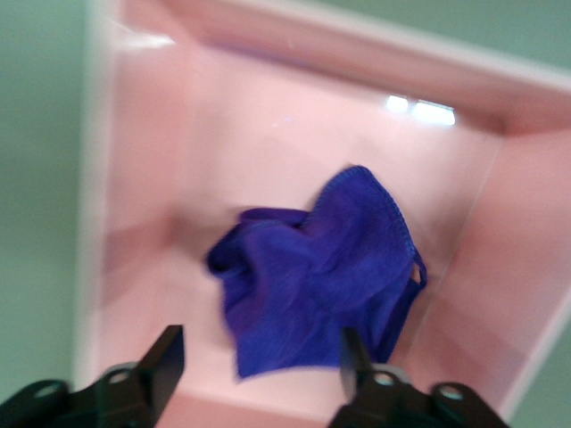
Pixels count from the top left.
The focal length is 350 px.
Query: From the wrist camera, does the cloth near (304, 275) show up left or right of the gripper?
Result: Right
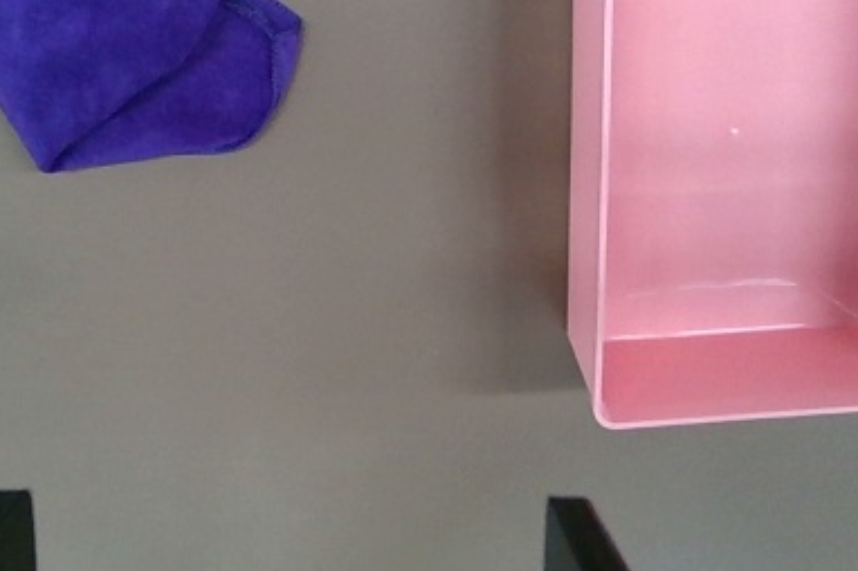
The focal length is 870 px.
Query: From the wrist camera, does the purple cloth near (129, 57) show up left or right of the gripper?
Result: Left
